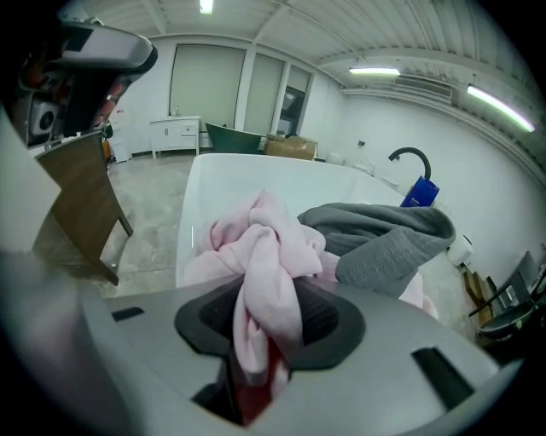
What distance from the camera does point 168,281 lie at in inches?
22.44

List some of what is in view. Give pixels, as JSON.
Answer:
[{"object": "pink cloth", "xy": [269, 256]}, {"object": "grey cloth", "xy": [383, 235]}]

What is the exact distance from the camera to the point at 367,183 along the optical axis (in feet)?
3.558

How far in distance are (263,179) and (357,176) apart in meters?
1.019

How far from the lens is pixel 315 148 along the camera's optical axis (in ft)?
7.548

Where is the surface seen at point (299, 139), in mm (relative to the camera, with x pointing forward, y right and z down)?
(2373, 547, -1510)

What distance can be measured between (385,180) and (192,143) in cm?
419.3

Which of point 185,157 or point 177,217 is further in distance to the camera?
point 185,157

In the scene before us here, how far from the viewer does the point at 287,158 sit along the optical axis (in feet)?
2.625

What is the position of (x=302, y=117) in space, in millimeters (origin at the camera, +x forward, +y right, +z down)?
(3160, 875, -2762)

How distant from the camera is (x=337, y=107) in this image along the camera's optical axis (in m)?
3.146

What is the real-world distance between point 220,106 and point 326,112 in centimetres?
305.4

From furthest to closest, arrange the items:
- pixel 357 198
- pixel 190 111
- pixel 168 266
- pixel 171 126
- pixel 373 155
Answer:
pixel 373 155
pixel 190 111
pixel 171 126
pixel 357 198
pixel 168 266

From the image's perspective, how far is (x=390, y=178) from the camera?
239.6cm

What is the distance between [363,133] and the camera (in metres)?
2.915

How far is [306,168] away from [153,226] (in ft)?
4.245

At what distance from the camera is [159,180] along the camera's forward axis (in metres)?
1.371

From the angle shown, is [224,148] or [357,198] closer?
[357,198]
